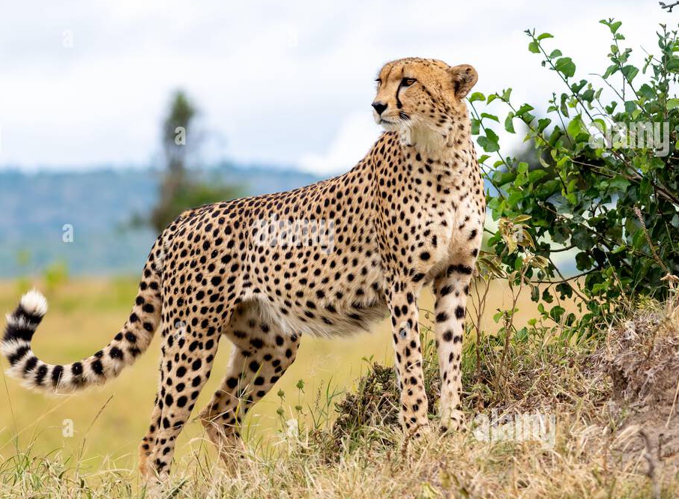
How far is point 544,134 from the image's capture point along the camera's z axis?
36.0 ft

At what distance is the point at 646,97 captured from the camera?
10830mm

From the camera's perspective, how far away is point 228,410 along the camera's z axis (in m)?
10.9

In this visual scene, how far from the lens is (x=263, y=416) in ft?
34.5

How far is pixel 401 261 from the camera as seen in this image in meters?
9.34

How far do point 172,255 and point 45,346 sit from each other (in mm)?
38109

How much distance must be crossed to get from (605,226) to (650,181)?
1.53ft

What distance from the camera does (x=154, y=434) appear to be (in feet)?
34.8

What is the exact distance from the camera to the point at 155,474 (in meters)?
10.5

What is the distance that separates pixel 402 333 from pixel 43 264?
61.8 m

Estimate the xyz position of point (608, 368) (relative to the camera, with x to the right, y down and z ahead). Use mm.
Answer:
(1141, 505, 9326)

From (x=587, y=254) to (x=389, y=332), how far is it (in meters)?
1.21

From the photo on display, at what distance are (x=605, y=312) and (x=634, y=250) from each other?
0.41 metres

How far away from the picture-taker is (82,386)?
1056 centimetres

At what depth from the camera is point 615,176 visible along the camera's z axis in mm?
10682

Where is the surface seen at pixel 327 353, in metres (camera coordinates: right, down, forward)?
(-0.06, 0.49, 10.41)

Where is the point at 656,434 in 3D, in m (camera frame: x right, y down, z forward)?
(1.21, 0.70, 8.34)

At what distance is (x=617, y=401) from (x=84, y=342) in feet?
136
